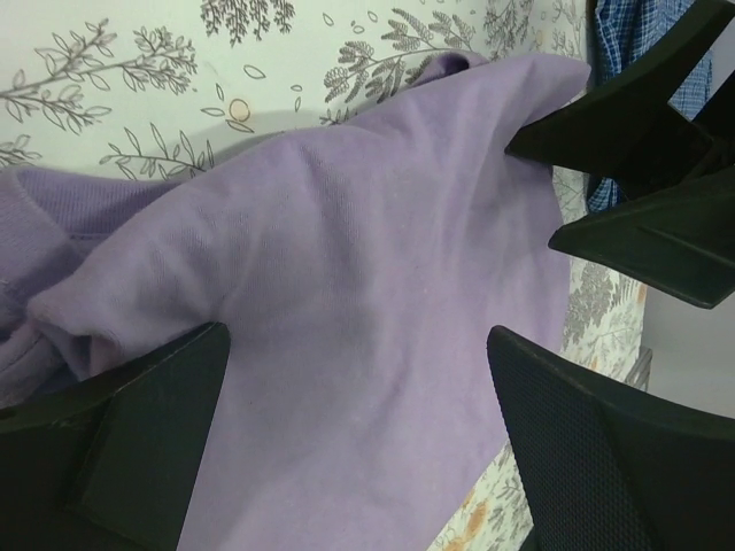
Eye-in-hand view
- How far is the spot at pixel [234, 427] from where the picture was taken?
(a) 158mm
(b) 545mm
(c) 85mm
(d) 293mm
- a
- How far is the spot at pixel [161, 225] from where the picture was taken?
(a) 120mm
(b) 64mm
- a
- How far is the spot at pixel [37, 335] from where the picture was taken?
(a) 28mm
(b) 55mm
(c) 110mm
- c
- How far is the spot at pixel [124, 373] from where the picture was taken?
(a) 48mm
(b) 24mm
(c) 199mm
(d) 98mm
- d
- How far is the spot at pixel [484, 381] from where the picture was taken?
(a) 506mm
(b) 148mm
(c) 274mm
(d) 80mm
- c
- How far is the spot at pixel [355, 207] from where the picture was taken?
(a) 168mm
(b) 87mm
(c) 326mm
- a
